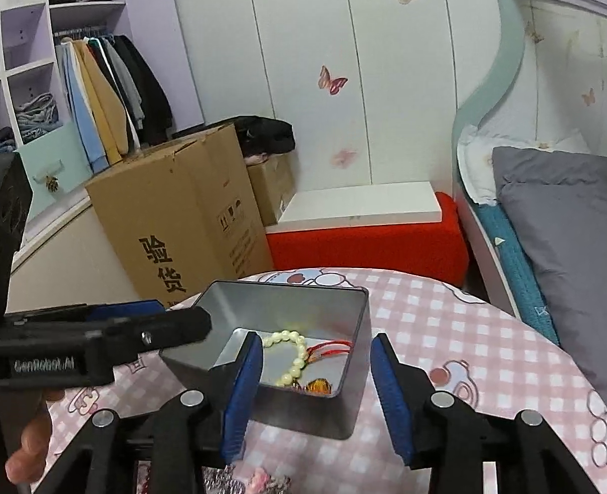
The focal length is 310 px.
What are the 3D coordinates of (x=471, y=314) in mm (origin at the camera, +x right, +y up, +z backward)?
(159, -62, -258)

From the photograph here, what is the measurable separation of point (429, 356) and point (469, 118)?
3.891 ft

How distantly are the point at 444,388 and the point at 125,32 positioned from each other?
5.630 ft

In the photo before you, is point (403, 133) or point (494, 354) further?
point (403, 133)

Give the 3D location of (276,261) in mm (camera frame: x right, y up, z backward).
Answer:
(-109, -57, -1247)

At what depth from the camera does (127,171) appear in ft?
2.410

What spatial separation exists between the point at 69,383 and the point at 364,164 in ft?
4.449

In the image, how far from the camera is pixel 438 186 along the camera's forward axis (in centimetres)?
128.9

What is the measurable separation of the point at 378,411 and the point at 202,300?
6.73 inches

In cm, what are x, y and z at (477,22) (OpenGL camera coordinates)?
(67.4, 90.6, -84.2)

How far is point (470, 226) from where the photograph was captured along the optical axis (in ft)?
3.302

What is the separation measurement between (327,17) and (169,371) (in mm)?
1286

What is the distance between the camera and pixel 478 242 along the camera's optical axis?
920mm

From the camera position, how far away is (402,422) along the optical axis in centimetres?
7.2

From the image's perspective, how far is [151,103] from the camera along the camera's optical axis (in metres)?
1.114

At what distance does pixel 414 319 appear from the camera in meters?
0.268

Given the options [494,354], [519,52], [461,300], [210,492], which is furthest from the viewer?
[519,52]

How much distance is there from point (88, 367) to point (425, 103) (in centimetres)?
133.0

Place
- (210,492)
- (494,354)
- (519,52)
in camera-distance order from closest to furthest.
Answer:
(210,492) → (494,354) → (519,52)

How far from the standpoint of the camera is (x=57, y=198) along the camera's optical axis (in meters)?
0.801

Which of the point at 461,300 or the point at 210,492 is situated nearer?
the point at 210,492

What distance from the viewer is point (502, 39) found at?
2.746 feet

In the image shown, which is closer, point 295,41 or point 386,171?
point 295,41
